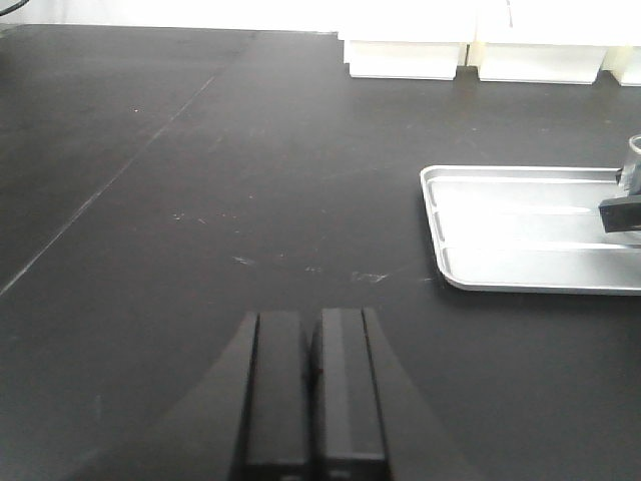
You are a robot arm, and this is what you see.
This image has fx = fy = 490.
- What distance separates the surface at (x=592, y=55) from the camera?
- Around 55.6 centimeters.
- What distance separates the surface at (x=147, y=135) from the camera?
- Around 49.7 centimeters.
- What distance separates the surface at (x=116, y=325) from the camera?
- Around 28.7 centimeters.
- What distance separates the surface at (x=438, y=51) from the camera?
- Around 57.8 centimeters.
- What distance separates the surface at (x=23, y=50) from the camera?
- Around 77.7 centimeters.
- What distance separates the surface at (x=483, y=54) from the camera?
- Around 58.0 centimeters.
